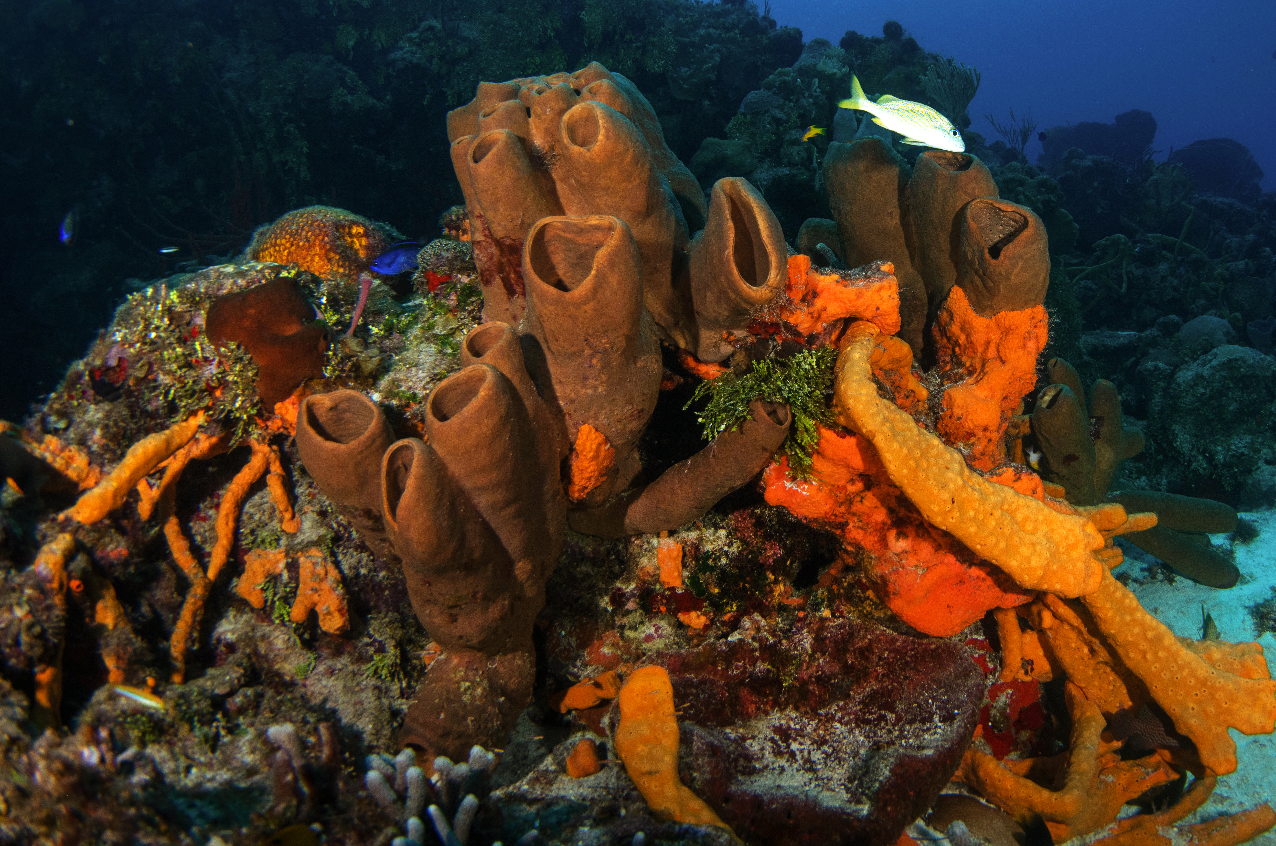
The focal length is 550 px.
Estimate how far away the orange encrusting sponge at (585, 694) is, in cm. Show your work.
Edges: (558, 707), (621, 682)
Real span ≈ 33.2 cm
Span in the image = √((621 - 558)² + (707 - 682)²) = 68 px
Distance = focal length × real span / span in the image = 550 × 33.2 / 68 = 268.5 cm
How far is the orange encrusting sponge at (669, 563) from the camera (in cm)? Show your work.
Edges: (669, 538), (669, 587)
Real span ≈ 25.1 cm
Span in the image = 587 - 538 = 49 px
Distance = focal length × real span / span in the image = 550 × 25.1 / 49 = 281.7 cm
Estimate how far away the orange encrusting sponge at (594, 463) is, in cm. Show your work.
Edges: (600, 432), (575, 502)
Real span ≈ 34.6 cm
Span in the image = √((600 - 575)² + (502 - 432)²) = 74 px
Distance = focal length × real span / span in the image = 550 × 34.6 / 74 = 257.2 cm
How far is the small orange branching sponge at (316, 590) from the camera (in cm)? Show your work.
Edges: (322, 552), (322, 629)
Real span ≈ 33.6 cm
Span in the image = 629 - 552 = 77 px
Distance = focal length × real span / span in the image = 550 × 33.6 / 77 = 240.0 cm
